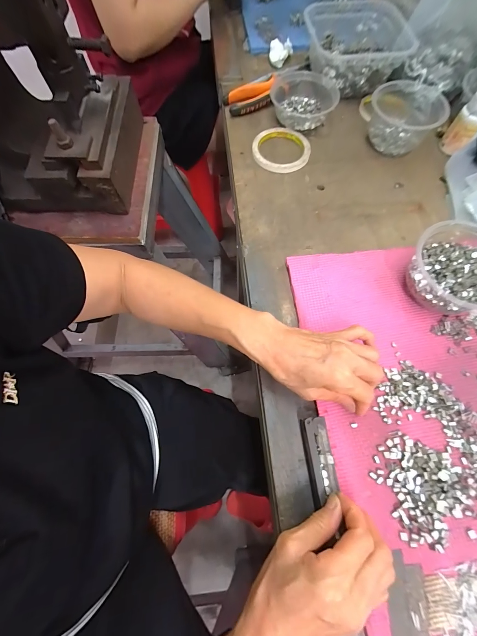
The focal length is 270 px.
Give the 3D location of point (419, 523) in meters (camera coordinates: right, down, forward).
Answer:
(0.177, 0.201, 0.269)

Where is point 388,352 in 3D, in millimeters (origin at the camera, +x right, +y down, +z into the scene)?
(183, 42, 335)

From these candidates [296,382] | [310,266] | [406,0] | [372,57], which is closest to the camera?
[296,382]

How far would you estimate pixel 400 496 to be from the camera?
0.914ft

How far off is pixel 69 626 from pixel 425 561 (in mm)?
410

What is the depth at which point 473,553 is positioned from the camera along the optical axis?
26.2cm

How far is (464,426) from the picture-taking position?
11.89 inches

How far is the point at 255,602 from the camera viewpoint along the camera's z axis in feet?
0.689

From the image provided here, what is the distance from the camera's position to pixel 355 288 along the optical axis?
1.208 feet

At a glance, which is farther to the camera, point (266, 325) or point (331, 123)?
point (331, 123)

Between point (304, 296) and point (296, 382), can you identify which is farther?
point (304, 296)

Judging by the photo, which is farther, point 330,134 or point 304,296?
point 330,134

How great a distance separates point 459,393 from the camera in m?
0.315

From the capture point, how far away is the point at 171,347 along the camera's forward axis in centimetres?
90.1

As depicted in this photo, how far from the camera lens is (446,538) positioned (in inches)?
10.36

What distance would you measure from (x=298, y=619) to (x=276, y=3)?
3.395 feet

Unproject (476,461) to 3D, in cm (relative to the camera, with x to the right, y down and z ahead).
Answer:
(25.1, 15.1, 28.9)

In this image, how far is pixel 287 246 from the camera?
0.407 meters

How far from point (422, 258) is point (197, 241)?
725 millimetres

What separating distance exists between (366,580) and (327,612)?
0.038m

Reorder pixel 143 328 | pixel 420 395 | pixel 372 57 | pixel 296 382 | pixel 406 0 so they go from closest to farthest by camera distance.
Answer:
pixel 296 382, pixel 420 395, pixel 372 57, pixel 406 0, pixel 143 328

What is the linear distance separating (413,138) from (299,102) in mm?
209

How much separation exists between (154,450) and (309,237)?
1.323 ft
